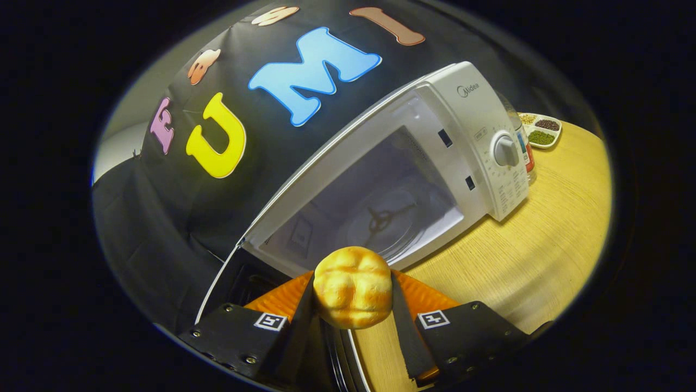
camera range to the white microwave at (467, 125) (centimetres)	12.7
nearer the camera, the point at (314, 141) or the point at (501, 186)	point at (501, 186)
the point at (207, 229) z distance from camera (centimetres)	61.9
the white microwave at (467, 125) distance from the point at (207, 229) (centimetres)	95.6
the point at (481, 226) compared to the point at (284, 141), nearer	point at (481, 226)
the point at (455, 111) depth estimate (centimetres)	12.2
